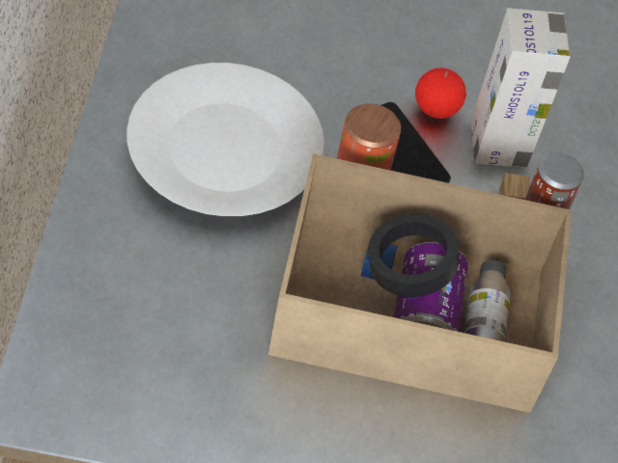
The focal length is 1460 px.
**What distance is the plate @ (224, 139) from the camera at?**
Approximately 1.80 m.

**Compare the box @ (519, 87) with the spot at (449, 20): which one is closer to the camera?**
The box @ (519, 87), by the look of it.

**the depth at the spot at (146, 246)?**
About 1.69 m from the camera.

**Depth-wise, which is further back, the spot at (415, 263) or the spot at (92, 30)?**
The spot at (92, 30) is further away.

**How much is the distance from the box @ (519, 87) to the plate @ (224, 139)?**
That's roughly 0.37 m.

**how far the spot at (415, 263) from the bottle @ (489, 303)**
Around 0.09 m, point to point.

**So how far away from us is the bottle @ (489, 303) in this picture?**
Estimated at 1.64 m.

